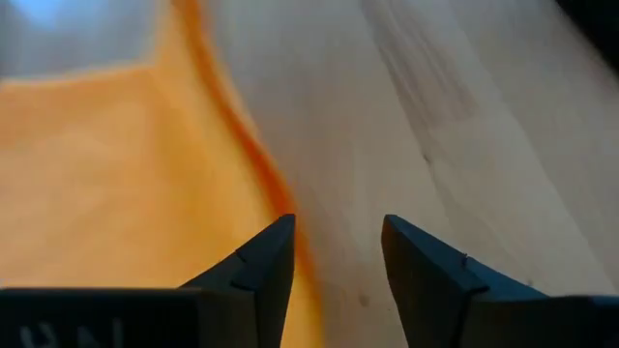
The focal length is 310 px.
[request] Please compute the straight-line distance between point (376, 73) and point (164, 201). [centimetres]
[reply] Around 15.0 cm
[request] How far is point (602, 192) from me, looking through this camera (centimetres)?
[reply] Around 13.2 cm
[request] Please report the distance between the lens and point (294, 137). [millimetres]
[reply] Around 188 mm
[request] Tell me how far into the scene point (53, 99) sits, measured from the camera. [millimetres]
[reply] Around 222 mm
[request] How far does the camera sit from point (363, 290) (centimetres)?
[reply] Around 14.8 cm
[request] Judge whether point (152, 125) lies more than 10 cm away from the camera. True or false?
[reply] True
